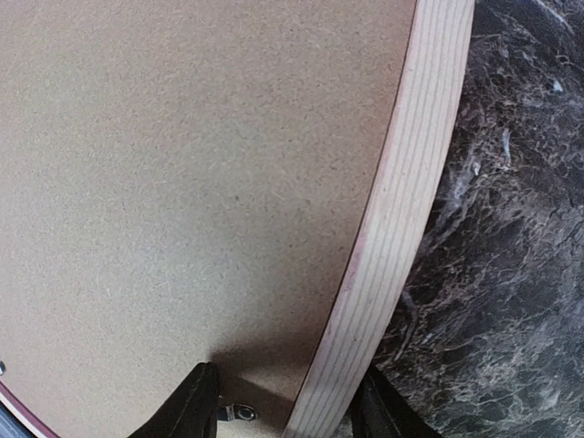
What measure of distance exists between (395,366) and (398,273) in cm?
4.0

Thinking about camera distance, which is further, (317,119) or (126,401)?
(126,401)

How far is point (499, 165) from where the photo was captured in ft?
0.257

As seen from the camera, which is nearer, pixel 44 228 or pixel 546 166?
pixel 546 166

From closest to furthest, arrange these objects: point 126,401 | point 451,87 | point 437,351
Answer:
point 451,87, point 437,351, point 126,401

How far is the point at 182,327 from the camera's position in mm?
99

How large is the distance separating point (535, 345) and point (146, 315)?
0.142 metres

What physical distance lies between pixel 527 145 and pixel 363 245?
0.206 feet

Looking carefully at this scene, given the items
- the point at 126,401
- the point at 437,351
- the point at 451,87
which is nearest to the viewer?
the point at 451,87

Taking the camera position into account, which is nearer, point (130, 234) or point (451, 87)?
point (451, 87)

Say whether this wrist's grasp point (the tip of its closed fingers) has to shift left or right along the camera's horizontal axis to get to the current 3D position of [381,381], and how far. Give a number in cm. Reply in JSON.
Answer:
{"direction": "right", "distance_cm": 2.7}

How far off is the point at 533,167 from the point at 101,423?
21.6 cm

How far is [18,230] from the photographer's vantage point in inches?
4.43

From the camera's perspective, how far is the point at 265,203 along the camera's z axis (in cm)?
8.9

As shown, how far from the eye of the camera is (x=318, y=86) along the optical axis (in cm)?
8.2

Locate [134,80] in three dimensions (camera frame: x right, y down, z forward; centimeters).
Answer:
(-5.1, -4.7, 9.1)

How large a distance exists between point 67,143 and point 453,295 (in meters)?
0.148

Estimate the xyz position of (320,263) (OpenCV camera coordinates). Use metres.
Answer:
(0.011, 0.012, 0.088)

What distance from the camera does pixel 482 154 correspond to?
0.079 m

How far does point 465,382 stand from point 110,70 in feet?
0.556

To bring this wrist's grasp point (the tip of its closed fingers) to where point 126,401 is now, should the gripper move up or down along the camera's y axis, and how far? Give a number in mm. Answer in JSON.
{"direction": "down", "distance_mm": 29}

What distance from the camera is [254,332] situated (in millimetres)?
95

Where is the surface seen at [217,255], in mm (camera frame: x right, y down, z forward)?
(-20, 11, 94)

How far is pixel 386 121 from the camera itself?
0.262 feet

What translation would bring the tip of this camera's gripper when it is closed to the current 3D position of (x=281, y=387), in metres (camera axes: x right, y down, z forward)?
(-0.001, 0.005, 0.002)

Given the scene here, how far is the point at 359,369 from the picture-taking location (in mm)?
82

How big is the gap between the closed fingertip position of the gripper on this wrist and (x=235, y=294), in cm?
3.3
